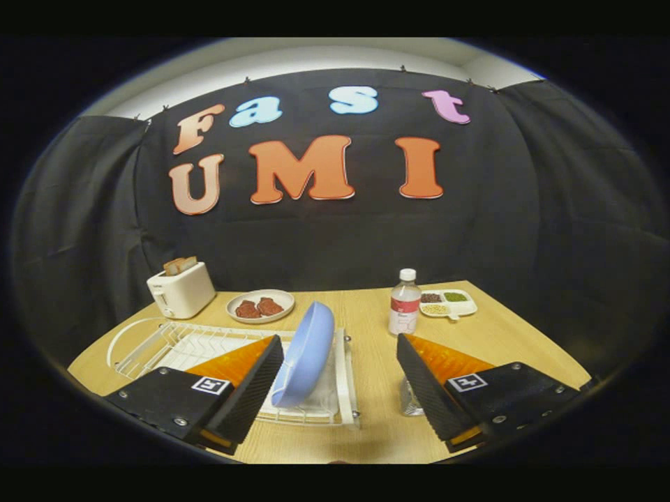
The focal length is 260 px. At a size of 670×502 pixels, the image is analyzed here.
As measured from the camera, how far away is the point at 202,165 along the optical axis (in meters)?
0.658

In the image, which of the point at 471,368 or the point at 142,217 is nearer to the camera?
the point at 471,368

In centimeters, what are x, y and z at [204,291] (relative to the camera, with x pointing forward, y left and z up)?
(61.4, 35.0, -9.8)

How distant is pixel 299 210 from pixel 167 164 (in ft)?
1.681

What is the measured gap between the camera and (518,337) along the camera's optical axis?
0.380 meters

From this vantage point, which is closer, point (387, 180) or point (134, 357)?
point (134, 357)

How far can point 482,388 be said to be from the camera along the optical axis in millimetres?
69

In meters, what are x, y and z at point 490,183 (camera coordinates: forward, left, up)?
(0.609, -0.460, 0.228)

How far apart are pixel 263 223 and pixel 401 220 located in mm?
367

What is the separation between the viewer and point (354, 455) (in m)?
0.197

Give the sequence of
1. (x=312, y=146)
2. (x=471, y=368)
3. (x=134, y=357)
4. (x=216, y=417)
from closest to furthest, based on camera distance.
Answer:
(x=216, y=417) → (x=471, y=368) → (x=134, y=357) → (x=312, y=146)

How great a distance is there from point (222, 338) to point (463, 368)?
1.512 feet

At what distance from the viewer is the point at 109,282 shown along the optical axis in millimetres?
663

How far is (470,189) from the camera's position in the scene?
62.1 centimetres

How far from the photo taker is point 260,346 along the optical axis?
0.120 metres

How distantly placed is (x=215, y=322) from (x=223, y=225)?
0.295 m

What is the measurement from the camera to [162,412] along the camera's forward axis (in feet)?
0.171
